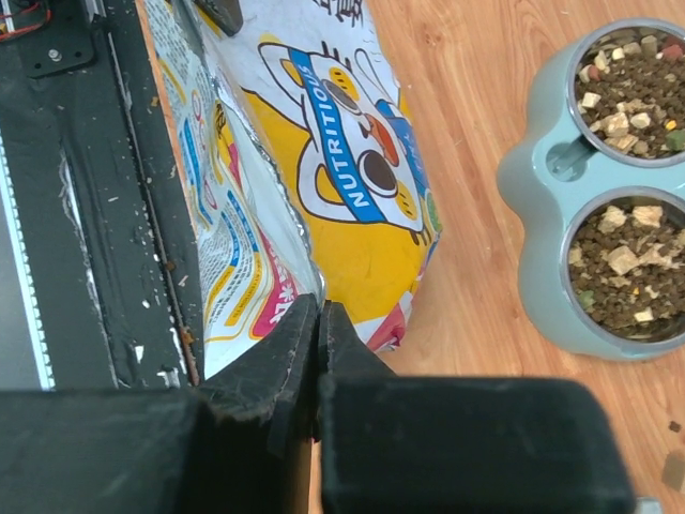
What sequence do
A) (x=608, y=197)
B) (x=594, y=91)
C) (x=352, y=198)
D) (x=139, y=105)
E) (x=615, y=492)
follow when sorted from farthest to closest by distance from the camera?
(x=139, y=105) > (x=594, y=91) > (x=608, y=197) > (x=352, y=198) > (x=615, y=492)

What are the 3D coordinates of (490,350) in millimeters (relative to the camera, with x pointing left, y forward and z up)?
(-133, 413, -84)

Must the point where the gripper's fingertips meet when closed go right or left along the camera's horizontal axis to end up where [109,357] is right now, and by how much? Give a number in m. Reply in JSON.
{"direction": "left", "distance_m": 0.203}

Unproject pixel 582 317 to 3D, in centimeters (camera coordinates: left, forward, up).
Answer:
(-19.2, 36.6, -4.8)

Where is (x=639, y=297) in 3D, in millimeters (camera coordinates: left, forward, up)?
(-247, 381, -33)

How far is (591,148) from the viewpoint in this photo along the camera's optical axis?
387mm

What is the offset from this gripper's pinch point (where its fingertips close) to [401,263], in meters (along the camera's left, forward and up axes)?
(-0.034, 0.058, 0.014)

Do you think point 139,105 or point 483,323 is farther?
point 139,105

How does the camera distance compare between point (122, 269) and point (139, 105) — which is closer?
point (122, 269)

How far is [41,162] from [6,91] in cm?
8.2

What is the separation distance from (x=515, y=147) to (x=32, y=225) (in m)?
0.46

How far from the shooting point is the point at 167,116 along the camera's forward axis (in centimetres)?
43.4

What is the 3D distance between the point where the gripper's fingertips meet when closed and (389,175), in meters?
0.10

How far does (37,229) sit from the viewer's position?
425 millimetres

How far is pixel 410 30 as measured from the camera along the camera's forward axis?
1.485 ft

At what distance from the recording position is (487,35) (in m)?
0.45

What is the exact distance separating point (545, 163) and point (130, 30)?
423mm

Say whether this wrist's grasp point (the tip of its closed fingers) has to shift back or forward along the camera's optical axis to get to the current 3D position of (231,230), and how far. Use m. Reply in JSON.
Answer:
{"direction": "forward", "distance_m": 0.027}

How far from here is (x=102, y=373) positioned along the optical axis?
410 mm

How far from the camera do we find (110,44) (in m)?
0.46

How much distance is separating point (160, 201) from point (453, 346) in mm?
310

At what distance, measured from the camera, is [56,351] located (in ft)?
1.35

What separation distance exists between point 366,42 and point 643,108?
0.914 ft

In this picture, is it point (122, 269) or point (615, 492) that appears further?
point (122, 269)

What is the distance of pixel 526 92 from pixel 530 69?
0.03 metres

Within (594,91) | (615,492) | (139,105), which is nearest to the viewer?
(615,492)

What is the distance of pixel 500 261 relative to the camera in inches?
16.67
